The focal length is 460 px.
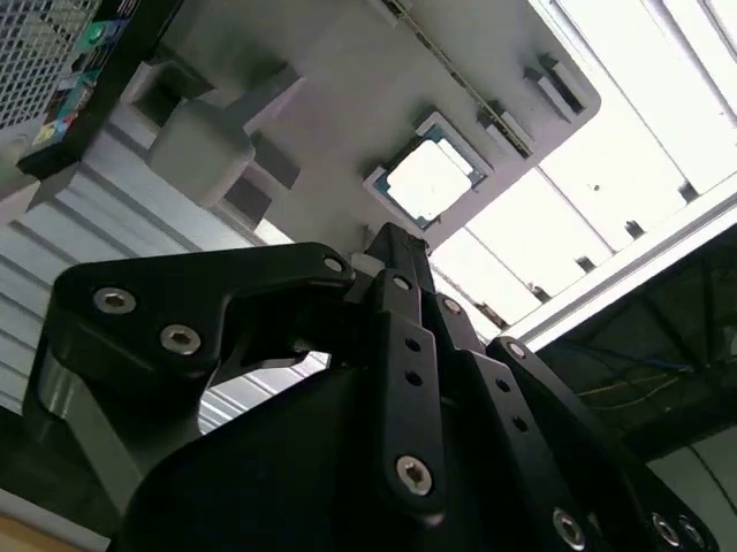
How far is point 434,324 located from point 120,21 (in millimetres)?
244

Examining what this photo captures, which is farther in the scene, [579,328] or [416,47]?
[579,328]

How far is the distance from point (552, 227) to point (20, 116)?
323mm

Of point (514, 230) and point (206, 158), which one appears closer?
point (206, 158)

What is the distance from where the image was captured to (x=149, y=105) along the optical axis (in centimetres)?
25.7

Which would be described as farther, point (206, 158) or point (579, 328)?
point (579, 328)

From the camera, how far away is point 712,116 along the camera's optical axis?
28.0 centimetres

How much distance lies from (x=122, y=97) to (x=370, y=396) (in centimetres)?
24.6

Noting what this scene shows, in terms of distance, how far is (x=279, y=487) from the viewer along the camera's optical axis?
0.198 ft

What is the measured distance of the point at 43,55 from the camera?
0.203 m

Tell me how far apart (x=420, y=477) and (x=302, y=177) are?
26.4 centimetres

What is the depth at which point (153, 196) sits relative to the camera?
325 millimetres

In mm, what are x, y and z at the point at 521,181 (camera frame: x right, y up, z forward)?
(104, 63, 307)

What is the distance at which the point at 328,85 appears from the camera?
0.274 meters

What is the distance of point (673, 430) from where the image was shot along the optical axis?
4.717 ft

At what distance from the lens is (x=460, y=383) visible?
0.321 feet

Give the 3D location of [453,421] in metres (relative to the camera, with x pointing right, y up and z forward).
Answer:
(0.016, -0.028, 0.087)
